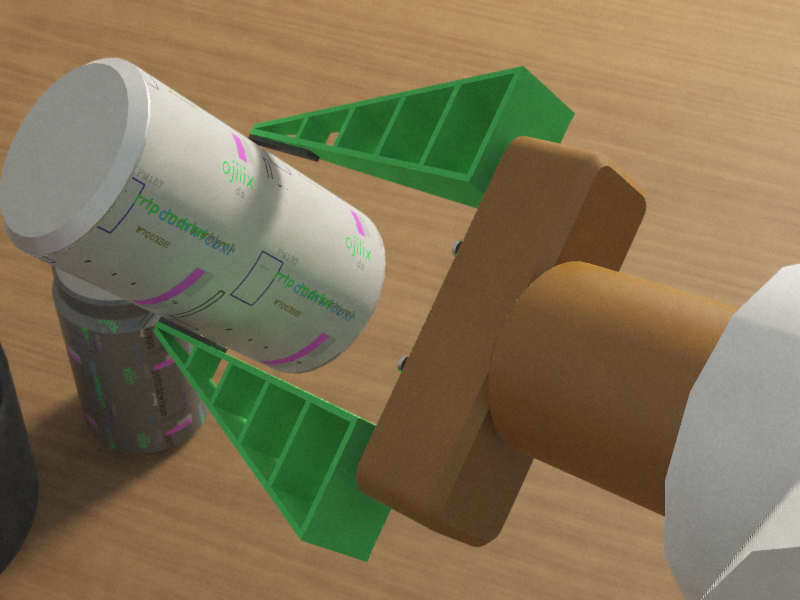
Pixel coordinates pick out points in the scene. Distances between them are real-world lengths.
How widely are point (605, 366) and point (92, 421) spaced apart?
0.519 metres

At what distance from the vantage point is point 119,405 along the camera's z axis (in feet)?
2.359

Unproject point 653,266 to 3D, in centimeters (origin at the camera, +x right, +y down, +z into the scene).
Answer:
(17.4, -2.3, 87.5)

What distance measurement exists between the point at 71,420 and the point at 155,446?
2.49 inches

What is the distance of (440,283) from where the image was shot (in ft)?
2.823

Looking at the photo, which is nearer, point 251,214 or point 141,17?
point 251,214

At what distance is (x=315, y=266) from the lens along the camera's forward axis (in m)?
0.423

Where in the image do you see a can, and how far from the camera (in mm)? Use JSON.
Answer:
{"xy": [189, 219], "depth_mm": 383}

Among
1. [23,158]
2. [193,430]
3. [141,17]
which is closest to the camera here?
[23,158]

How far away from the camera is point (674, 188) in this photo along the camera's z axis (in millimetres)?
931

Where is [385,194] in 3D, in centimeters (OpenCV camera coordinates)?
(-1.0, -7.6, 92.1)

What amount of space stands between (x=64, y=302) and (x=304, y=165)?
0.977 ft

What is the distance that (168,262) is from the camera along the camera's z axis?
38.8 cm

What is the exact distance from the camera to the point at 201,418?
0.763 m

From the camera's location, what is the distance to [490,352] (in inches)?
12.43

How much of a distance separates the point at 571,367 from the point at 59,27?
2.849ft

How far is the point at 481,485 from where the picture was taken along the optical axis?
0.319 meters

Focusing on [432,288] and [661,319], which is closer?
[661,319]
